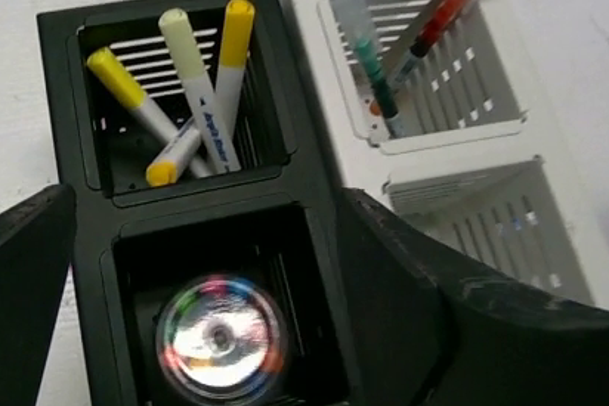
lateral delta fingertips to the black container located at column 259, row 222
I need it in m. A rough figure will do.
It comes to 0.02 m right.
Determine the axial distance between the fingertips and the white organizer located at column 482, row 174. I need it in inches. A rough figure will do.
Something like 3 in.
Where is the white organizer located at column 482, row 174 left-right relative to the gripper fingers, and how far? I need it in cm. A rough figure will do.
It's 12 cm right.
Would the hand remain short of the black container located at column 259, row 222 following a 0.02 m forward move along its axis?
yes
